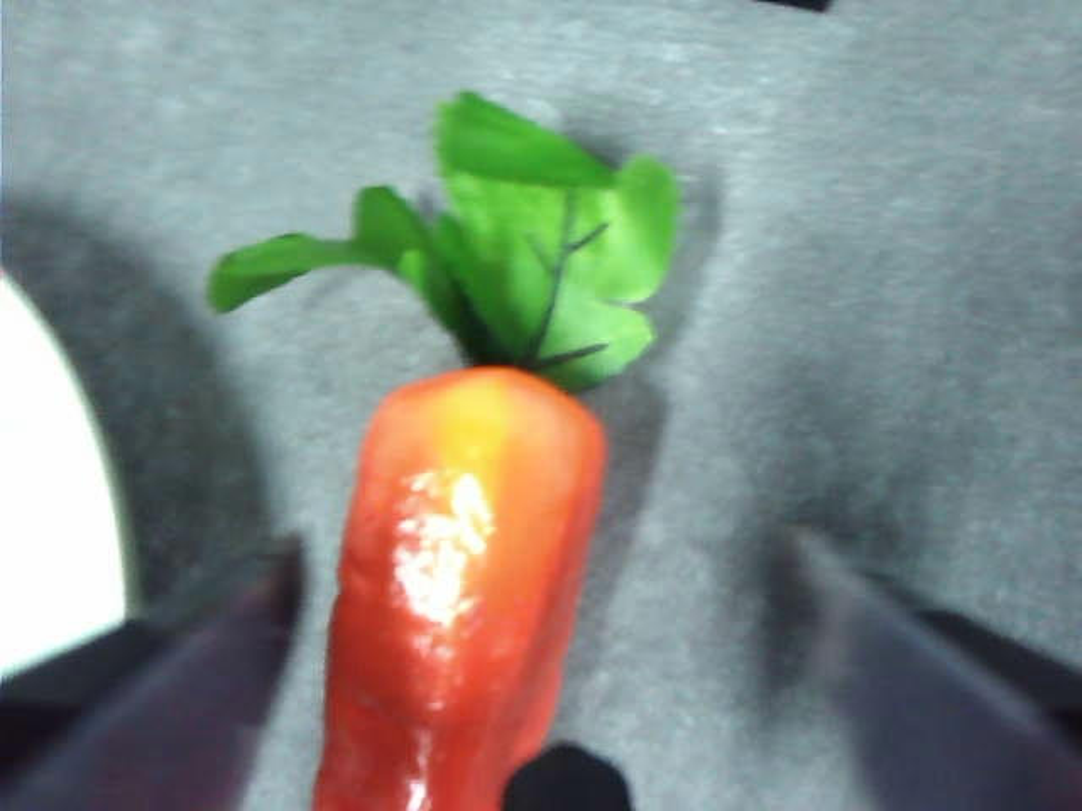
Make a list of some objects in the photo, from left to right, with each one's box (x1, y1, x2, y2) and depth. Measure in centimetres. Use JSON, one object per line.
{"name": "white plate", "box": [0, 270, 130, 678], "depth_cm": 14.9}
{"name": "orange toy carrot", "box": [210, 95, 676, 811], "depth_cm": 10.4}

